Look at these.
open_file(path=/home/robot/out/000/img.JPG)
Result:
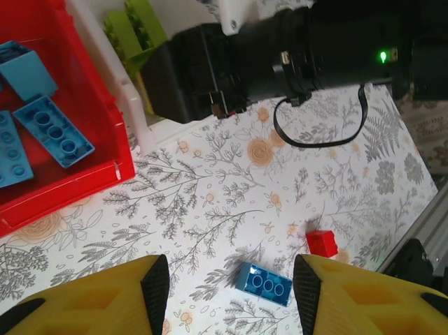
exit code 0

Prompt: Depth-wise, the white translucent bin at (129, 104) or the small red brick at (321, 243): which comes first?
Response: The white translucent bin.

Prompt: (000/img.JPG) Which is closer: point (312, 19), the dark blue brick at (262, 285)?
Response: Point (312, 19).

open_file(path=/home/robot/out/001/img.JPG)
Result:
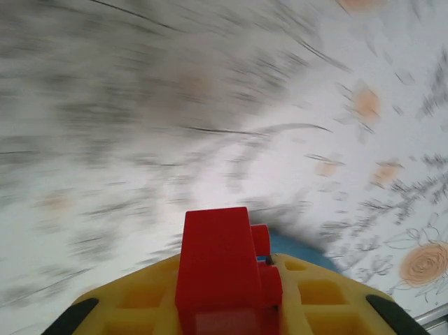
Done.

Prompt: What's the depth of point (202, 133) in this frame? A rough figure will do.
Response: About 0.14 meters.

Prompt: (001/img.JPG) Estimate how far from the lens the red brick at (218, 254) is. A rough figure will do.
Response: About 0.07 meters.

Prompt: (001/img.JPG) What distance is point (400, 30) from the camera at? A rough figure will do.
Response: About 0.14 meters.

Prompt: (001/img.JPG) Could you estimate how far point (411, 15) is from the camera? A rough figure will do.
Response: About 0.13 meters.

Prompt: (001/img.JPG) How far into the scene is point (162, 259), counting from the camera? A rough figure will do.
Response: About 0.17 meters.

